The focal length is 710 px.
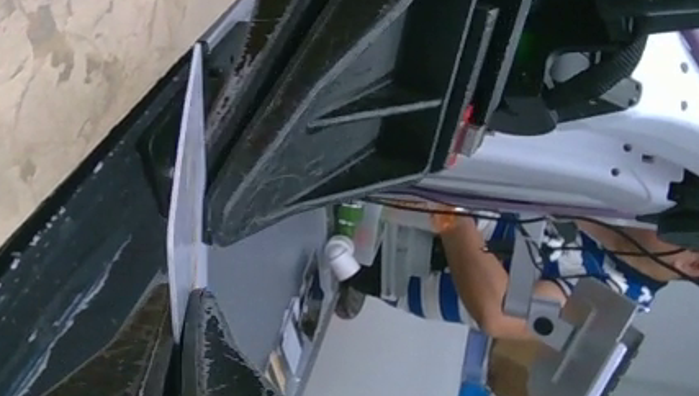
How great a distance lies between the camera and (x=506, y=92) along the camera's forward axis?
0.308 meters

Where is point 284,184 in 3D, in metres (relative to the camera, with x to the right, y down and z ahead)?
(-0.016, -0.003, 0.172)

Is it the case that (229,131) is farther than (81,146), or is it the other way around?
(81,146)

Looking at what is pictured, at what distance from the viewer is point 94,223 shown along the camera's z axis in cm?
41.7

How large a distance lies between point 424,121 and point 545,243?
80.3 centimetres

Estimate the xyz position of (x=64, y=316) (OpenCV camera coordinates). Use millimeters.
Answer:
(-167, 70, 393)

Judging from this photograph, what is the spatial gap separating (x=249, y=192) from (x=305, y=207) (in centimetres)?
2.6

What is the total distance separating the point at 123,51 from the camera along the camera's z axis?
43.5 centimetres

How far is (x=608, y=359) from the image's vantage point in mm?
813

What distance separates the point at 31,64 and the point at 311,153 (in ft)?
0.776

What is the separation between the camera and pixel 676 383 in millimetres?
3477

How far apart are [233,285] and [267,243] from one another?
0.318 feet

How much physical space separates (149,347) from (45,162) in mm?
304

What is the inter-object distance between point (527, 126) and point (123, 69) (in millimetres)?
255

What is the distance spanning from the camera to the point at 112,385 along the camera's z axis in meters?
0.087

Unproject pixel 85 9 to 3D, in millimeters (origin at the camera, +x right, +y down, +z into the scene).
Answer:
(-153, -110, 387)

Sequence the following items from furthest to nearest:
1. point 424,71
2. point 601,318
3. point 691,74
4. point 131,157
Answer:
point 601,318, point 131,157, point 691,74, point 424,71

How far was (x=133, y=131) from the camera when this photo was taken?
0.457 meters

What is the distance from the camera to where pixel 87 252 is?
0.414 meters

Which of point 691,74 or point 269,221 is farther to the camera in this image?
point 691,74

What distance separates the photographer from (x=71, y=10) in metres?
0.373

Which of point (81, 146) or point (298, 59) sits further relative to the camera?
point (81, 146)

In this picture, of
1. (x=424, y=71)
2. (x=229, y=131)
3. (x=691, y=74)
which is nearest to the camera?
(x=229, y=131)
